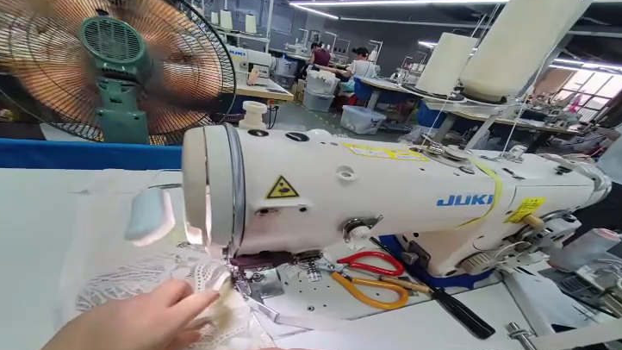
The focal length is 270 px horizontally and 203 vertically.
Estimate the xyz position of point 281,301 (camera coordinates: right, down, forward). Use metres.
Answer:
(-0.035, 0.197, 0.300)

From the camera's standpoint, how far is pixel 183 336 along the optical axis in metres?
0.222

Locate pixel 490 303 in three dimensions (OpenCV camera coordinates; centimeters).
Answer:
(25.8, 24.2, 34.5)

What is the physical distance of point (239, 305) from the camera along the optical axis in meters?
0.280

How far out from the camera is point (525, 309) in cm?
33.7

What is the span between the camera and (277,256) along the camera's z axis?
21.9 centimetres

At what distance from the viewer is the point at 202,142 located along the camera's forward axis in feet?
0.560

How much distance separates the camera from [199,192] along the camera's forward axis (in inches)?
6.28

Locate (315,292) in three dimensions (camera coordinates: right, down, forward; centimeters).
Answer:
(0.6, 19.6, 32.3)

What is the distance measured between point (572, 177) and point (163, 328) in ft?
1.513

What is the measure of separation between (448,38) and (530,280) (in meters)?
0.503

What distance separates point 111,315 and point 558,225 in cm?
46.3

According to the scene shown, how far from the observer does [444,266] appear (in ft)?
1.097

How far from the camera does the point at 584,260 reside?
0.444 metres

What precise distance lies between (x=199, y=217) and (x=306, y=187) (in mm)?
68

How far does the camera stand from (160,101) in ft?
2.926
